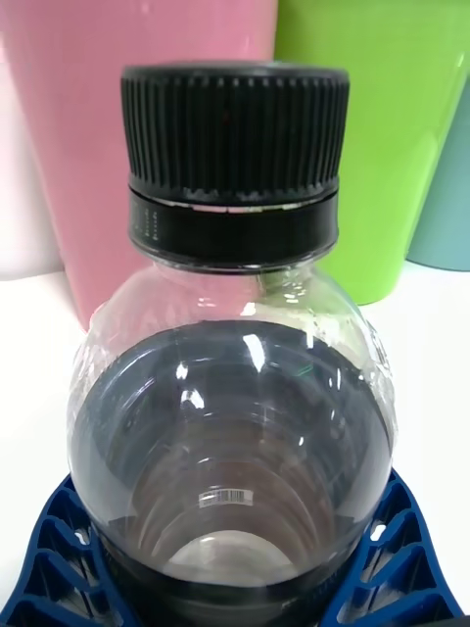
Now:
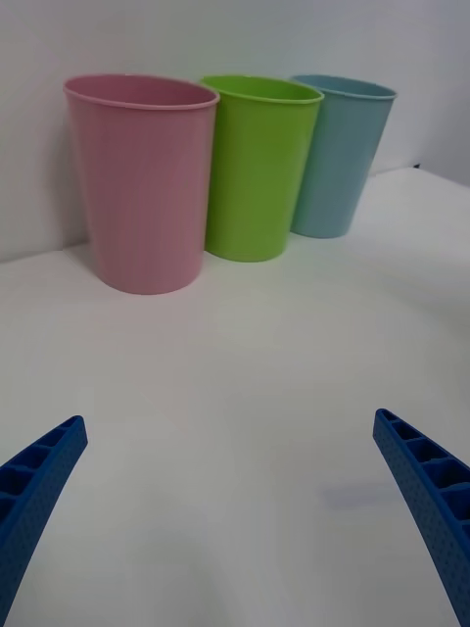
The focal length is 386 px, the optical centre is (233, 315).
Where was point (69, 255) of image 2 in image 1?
[55, 283]
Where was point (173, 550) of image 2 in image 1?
out of view
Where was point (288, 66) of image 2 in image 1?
out of view
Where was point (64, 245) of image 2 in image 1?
[55, 268]
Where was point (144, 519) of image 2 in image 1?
out of view
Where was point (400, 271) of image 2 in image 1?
out of view
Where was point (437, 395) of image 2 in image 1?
out of view
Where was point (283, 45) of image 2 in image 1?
out of view
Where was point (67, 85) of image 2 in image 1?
out of view
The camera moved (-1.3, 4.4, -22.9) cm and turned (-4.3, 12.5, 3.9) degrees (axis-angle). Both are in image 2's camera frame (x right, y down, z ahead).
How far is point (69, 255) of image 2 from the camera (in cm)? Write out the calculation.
In image 1: (55, 283)
Lens distortion: small
Corrected for the turn = (55, 283) rotated by (4.3, -12.5, -3.9) degrees = (-66, 264)
Disparity in x = -66 - 69 = -135 px
Pixels from centre = -66 - 233 = -299 px
Depth = (focal length × move right - pixels from centre × move ahead) / disparity = (386 × (-1.3) - (-299) × (-22.9)) / (-135) = (-501.8 - 6847.1) / (-135) = -7348.9 / (-135) = 54.4 cm
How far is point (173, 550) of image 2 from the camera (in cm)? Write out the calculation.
In image 1: out of view, so can't triangulate
Depth by eye ≈ 26.5 cm
